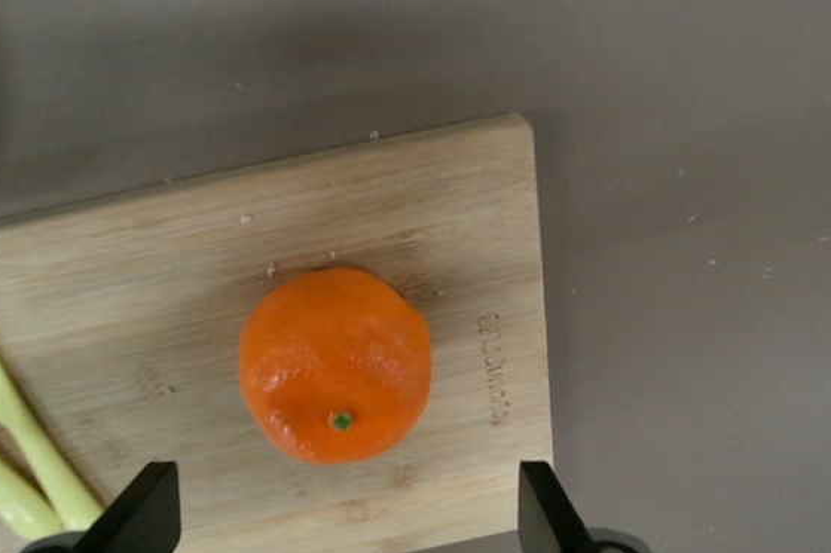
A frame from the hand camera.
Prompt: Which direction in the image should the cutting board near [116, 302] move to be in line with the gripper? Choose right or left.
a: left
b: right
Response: b

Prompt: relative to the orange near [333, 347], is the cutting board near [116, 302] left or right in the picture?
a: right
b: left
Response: b

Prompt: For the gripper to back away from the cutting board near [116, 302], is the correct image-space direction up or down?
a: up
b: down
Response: b

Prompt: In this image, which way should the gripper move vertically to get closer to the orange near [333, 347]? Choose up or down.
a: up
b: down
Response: a

